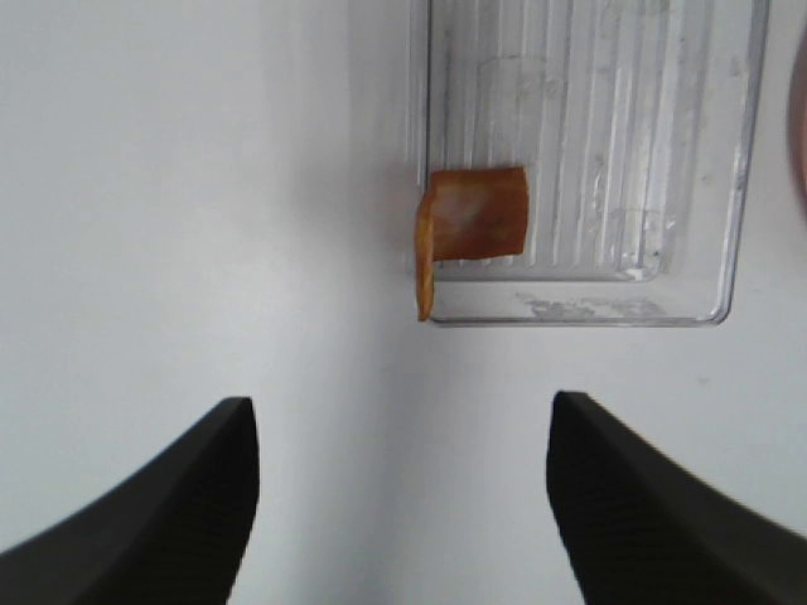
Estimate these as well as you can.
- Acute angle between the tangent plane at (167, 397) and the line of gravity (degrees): 90°
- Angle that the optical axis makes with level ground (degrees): 73°
